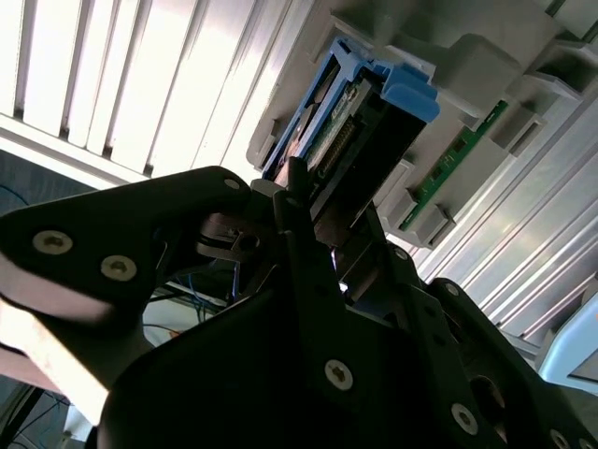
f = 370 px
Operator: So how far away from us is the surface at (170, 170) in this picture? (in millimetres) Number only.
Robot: 353
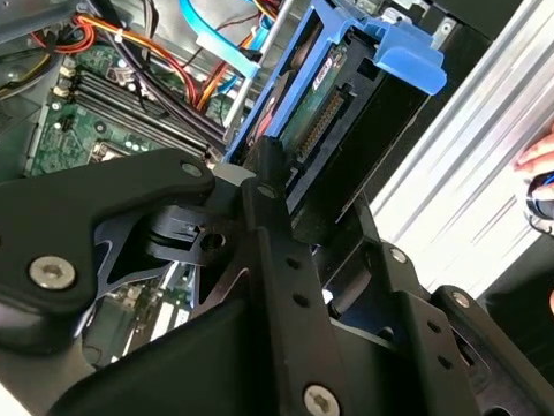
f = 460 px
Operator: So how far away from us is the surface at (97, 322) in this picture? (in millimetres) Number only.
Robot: 449
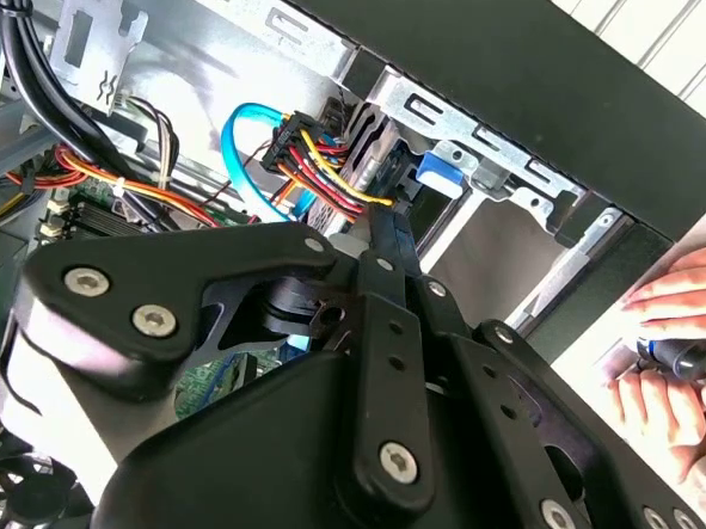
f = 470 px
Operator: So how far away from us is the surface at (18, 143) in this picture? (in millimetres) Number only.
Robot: 239
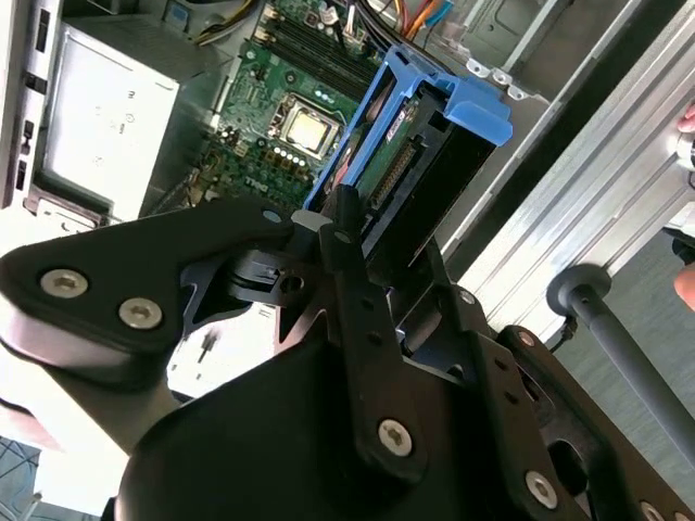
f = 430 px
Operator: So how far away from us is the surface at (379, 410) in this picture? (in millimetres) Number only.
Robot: 69
